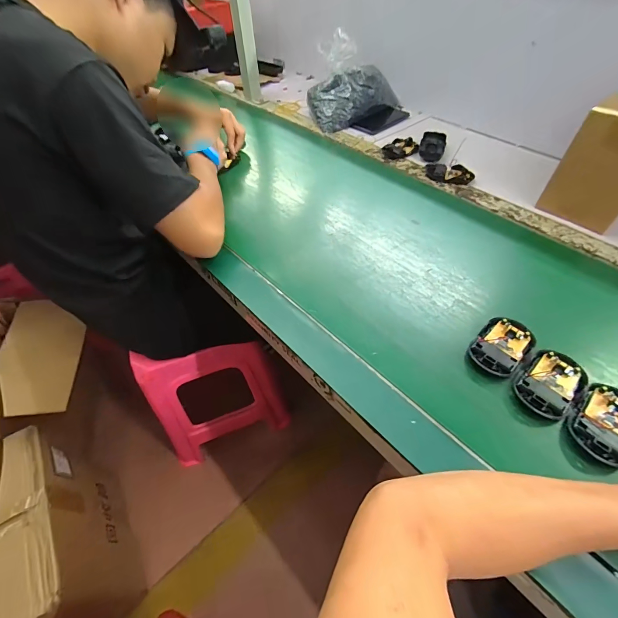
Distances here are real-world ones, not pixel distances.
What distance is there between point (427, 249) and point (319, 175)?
0.302 meters

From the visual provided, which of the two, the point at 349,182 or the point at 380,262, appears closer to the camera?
the point at 380,262

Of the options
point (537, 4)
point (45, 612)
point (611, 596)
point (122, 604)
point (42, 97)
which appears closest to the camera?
point (611, 596)

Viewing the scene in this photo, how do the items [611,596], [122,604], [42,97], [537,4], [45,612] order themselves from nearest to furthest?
[611,596] → [42,97] → [45,612] → [537,4] → [122,604]

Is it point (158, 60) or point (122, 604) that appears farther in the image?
point (122, 604)

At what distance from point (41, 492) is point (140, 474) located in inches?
15.04

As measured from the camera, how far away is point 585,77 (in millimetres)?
674

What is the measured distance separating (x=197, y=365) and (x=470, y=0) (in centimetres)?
113.8

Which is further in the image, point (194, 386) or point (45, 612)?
point (194, 386)

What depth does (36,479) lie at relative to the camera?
69.7 centimetres

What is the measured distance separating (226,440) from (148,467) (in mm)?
260

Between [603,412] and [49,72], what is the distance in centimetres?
73.4

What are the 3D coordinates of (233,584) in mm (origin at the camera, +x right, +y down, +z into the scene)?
(-226, 827, 1010)

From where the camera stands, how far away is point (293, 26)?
1.145 m

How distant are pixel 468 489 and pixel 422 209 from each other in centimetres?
49.4

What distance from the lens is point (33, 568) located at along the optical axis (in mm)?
597

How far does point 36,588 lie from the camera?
58.7 cm

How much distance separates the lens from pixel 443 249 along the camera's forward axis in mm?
565

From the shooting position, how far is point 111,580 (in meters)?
0.845

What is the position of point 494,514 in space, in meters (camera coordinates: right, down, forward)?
(0.148, 0.164, 0.268)

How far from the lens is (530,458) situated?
355 millimetres

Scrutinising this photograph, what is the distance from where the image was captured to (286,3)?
111.2 cm

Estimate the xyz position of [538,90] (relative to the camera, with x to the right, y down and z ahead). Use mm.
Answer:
(534, -507, 782)
